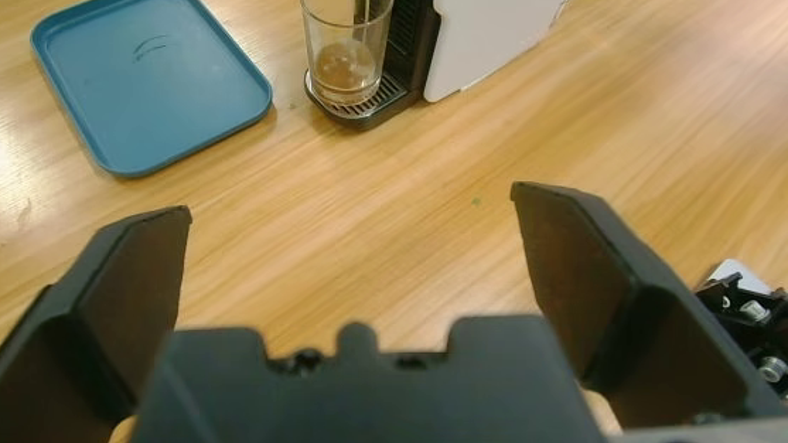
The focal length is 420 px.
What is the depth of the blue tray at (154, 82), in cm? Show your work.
Real size ~ 17.1 cm
Edges: (68, 111), (225, 32)
Apparent size = sqrt((225 - 68)**2 + (111 - 32)**2) = 176 px
Depth = focal length * real size / apparent size = 420 * 17.1 / 176 = 40.8 cm
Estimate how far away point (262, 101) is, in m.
0.407
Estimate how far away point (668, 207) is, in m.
0.374
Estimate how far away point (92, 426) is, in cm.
8.0
